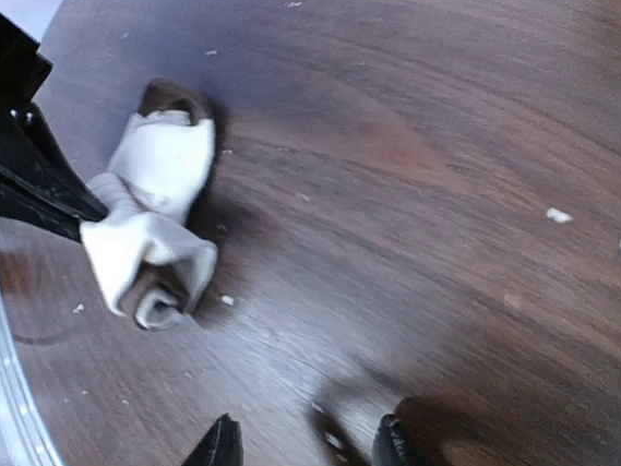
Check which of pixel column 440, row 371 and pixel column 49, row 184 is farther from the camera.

pixel column 49, row 184

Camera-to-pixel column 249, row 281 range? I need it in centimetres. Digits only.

12.6

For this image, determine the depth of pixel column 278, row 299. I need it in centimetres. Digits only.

11.9

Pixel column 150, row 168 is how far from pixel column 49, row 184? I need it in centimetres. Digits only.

4.6

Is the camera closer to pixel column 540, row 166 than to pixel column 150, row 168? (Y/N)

Y

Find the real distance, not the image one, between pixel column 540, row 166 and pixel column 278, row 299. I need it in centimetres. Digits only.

8.8

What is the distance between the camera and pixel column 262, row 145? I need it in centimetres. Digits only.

13.3

